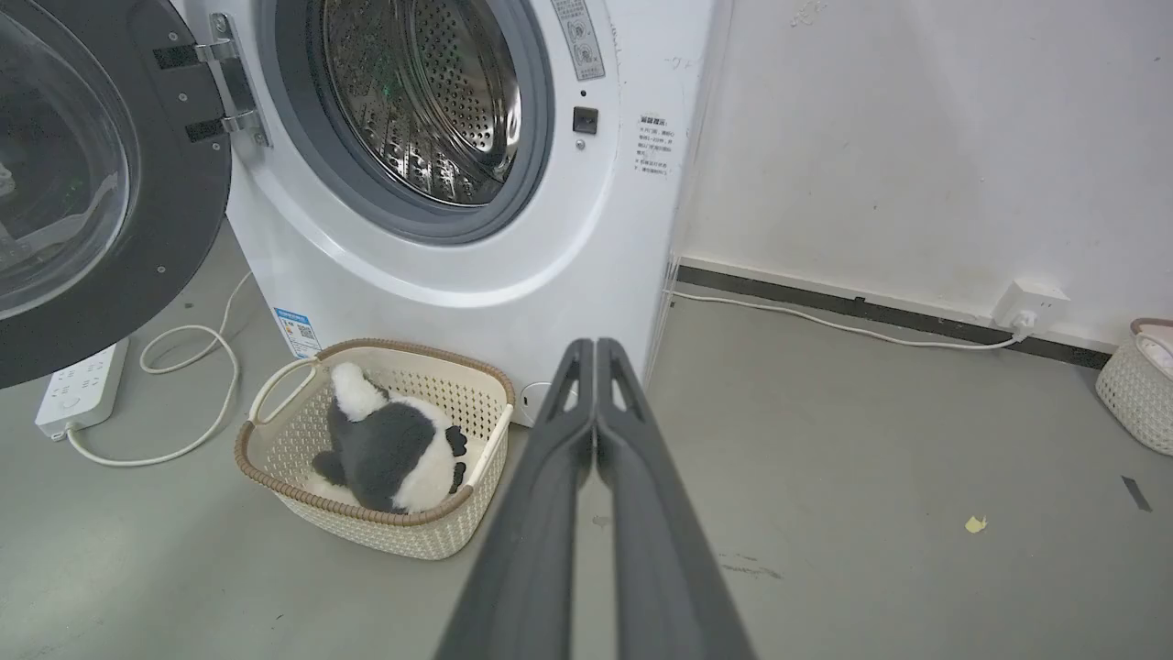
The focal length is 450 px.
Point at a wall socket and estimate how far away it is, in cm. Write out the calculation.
Position in the image: (1036, 299)
Opposite edges: (1000, 300), (1064, 316)
Span in pixels = √((1064 − 1000)² + (316 − 300)²) = 66 px
Actual span ≈ 11.5 cm
Distance from the camera = focal length × actual span / span in pixels = 450 × 11.5 / 66 = 78.4 cm
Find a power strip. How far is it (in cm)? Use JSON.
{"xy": [83, 386], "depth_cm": 70.7}
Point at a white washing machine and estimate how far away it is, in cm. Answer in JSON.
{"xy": [450, 138], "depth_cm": 79.6}
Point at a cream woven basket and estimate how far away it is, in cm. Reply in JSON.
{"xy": [425, 372], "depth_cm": 64.2}
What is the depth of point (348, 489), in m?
0.59
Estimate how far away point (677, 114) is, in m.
0.36
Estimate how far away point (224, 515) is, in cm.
58.3
